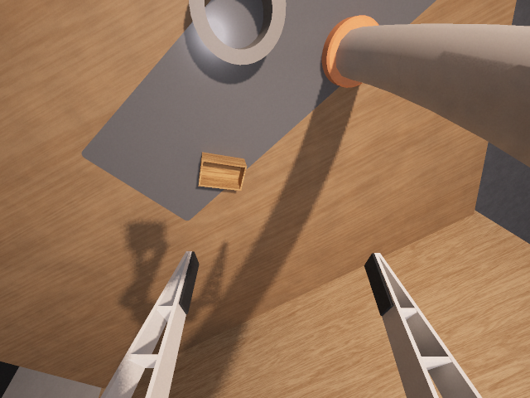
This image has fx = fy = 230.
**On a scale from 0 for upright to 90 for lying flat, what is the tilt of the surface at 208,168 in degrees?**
90

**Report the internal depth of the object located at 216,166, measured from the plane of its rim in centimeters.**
3

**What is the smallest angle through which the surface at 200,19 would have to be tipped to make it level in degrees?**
0

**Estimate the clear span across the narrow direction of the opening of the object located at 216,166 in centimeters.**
4

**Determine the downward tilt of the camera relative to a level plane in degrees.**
54

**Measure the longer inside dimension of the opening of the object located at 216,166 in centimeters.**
7

